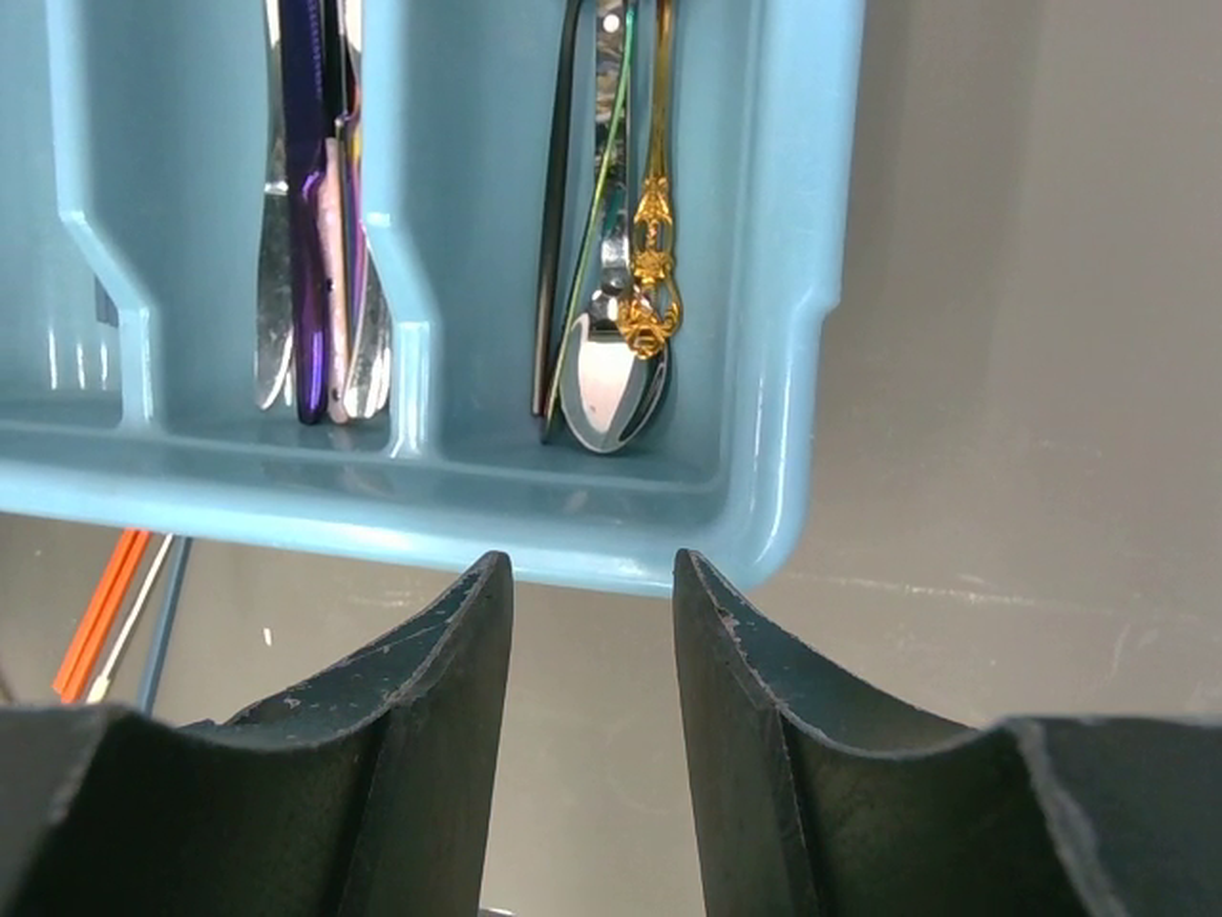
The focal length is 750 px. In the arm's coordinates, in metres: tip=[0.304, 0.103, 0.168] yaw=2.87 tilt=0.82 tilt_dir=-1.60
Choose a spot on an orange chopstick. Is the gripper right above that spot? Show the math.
Orange chopstick: pixel (104, 610)
Where the gripper would land: (663, 508)
Gap right in the picture ~ -0.302 m
Gap up in the picture ~ -0.076 m
Picture right, in the arm's axes = (cos(yaw), sin(yaw)) = (cos(2.87), sin(2.87)) = (-0.963, 0.268)
Picture up, in the arm's axes = (-sin(yaw), cos(yaw)) = (-0.268, -0.963)
Move = gap right * picture right + gap up * picture up = -0.302 * (-0.963, 0.268) + (-0.076) * (-0.268, -0.963) = (0.311, -0.008) m
Target = tip + move = (0.304, 0.103) + (0.311, -0.008) = (0.615, 0.095) m
Length of the move = sqrt(0.311**2 + (-0.008)**2) = 0.311 m
Lined up (within 0.02 m)? 0.311 >= 0.02, so no
